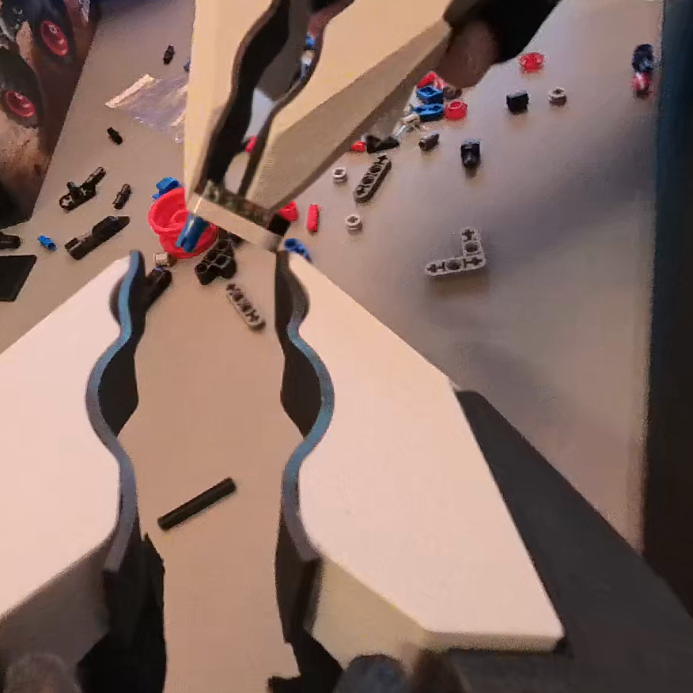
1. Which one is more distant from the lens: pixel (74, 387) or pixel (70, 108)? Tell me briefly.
The farther one is pixel (70, 108).
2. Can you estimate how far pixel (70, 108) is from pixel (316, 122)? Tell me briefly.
Estimated: 35.5cm.
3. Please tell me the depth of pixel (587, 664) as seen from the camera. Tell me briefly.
Depth: 6.7cm.
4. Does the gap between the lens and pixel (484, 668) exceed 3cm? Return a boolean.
True
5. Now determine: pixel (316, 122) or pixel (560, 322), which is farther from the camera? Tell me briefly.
I'd go with pixel (560, 322).
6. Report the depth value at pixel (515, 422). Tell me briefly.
It's 23.3cm away.
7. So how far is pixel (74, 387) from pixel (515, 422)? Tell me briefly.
It comes to 17.4cm.
